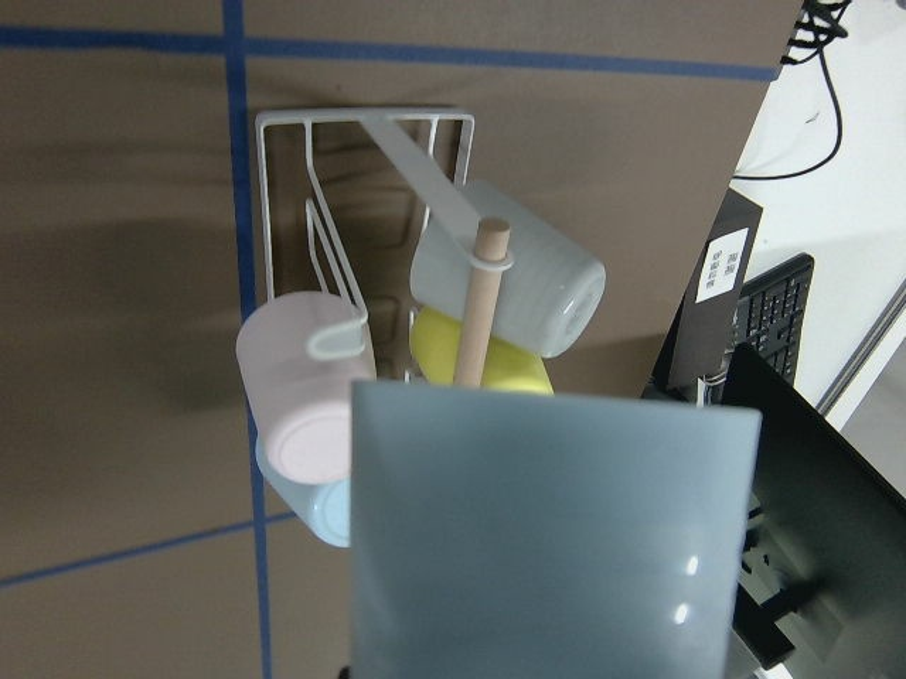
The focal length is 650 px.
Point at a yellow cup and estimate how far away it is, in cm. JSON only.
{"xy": [514, 368], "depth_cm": 34.9}
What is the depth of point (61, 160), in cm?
33.9
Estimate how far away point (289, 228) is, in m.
0.414
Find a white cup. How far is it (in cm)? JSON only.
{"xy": [297, 392], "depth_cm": 30.9}
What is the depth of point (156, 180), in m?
0.364
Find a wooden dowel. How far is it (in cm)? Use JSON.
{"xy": [491, 239], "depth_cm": 26.0}
